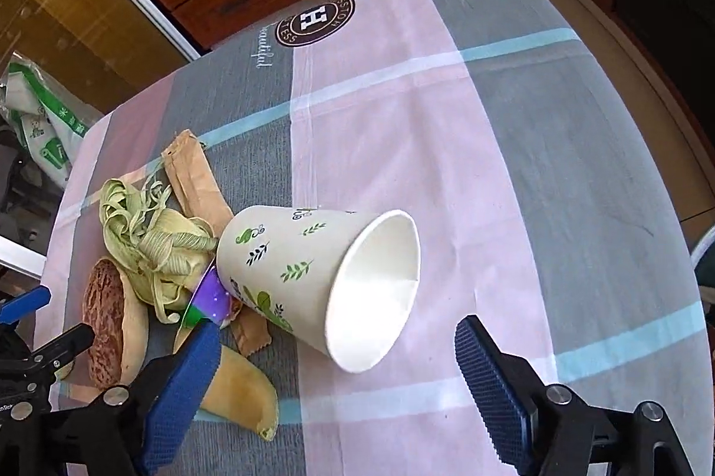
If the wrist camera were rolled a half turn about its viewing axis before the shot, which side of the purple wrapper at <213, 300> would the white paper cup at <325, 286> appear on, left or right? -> left
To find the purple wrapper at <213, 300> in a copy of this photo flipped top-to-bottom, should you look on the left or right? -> left
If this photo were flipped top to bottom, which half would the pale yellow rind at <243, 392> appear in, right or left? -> left
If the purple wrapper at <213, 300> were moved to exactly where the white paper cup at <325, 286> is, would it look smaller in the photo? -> no
